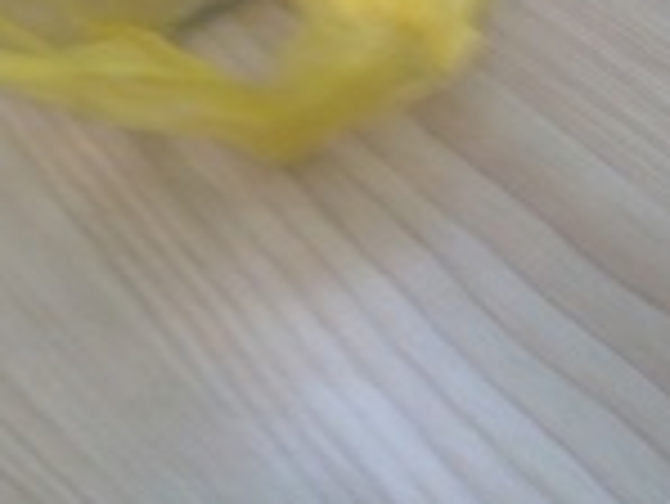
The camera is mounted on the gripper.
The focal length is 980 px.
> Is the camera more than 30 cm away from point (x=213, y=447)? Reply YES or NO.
NO
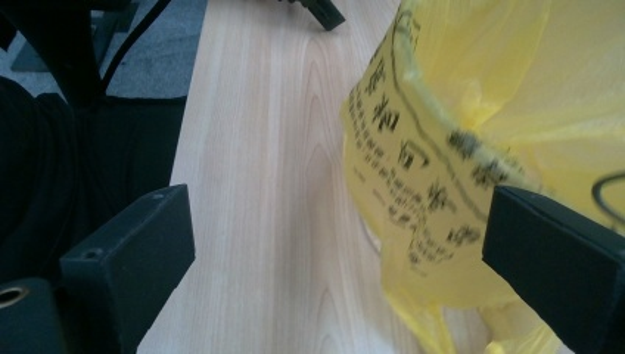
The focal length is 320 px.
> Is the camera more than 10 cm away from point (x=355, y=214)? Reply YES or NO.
YES
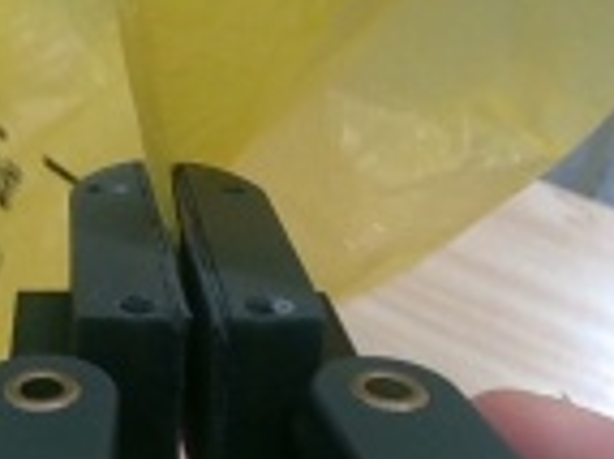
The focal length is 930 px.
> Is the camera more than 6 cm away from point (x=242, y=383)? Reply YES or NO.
YES
